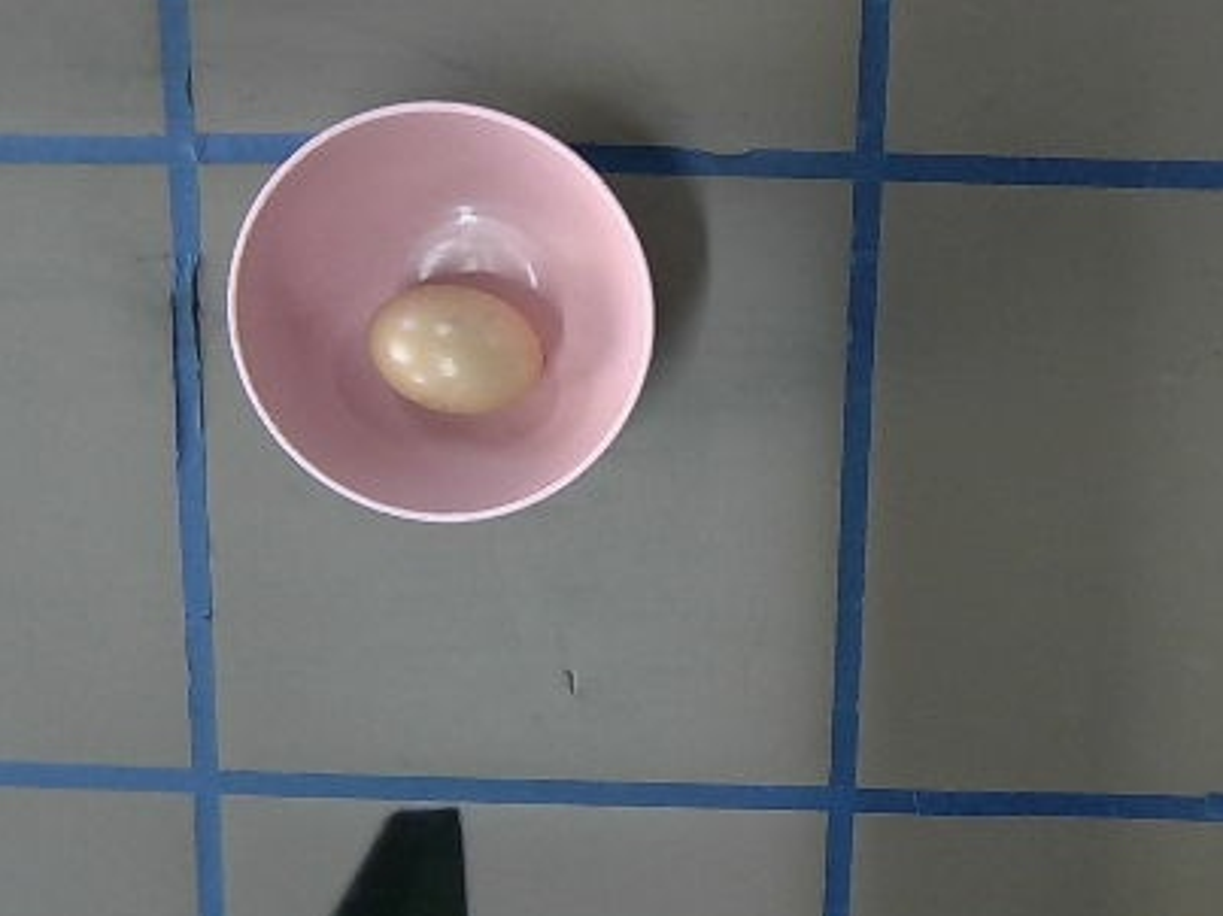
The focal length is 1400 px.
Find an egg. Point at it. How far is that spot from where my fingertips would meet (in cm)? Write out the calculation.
Where the fingertips would meet: pixel (884, 839), depth ≈ 16.0 cm
Egg: pixel (456, 350), depth ≈ 46.3 cm
Ahead = object depth - fingertip depth = 46.3 - 16.0 = 30.3 cm
Right of the fingertips ≈ -11.9 cm
Down from the fingertips ≈ -5.1 cm
Distance = √(ahead² + right² + down²) = √(30.3² + (-11.9)² + (-5.1)²) = 33.0 cm
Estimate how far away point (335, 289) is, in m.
0.477
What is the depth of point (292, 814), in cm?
53.1
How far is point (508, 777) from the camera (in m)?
0.528
